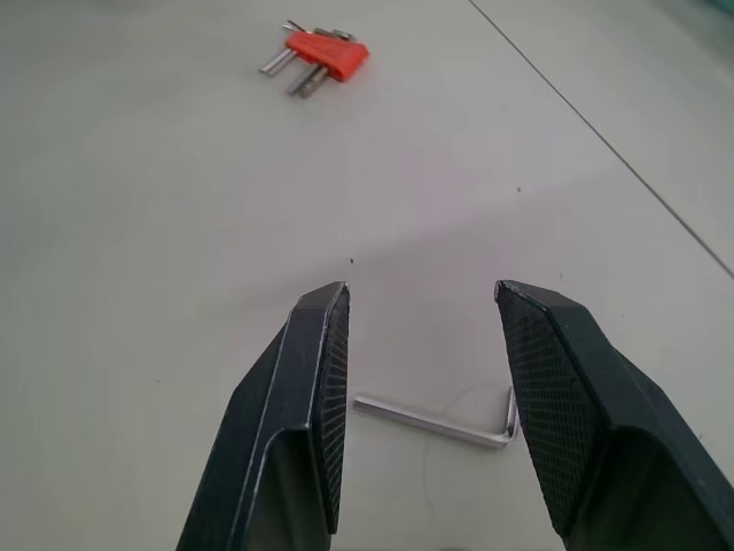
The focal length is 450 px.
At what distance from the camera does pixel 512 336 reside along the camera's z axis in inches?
3.72

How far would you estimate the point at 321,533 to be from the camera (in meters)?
0.069

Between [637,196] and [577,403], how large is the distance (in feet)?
0.800

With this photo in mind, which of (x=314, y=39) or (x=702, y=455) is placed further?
(x=314, y=39)

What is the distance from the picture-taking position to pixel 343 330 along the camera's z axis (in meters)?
0.091

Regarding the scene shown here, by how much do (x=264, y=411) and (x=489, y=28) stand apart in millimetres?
356

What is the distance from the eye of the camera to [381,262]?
213 mm

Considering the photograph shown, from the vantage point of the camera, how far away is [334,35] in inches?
11.87

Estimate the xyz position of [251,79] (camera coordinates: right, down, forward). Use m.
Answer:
(-0.067, -0.119, 0.275)

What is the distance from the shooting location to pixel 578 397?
6.3 centimetres

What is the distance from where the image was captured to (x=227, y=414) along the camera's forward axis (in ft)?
0.208

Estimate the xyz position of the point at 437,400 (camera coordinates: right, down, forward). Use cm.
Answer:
(2.9, 4.8, 17.3)

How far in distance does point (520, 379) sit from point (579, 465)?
26mm

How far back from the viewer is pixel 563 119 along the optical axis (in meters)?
0.290

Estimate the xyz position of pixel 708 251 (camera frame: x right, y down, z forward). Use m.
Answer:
(0.190, -0.013, 0.246)

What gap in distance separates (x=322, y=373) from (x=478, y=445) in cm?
11.7

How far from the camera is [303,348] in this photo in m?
0.071

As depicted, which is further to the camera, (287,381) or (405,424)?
(405,424)

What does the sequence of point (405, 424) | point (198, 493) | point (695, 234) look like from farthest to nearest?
point (695, 234) → point (405, 424) → point (198, 493)

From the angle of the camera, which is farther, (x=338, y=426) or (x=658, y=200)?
(x=658, y=200)

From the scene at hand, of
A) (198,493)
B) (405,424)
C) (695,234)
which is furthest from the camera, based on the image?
(695,234)

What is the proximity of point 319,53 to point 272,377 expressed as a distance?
0.261m

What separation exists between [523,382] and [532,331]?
12 millimetres
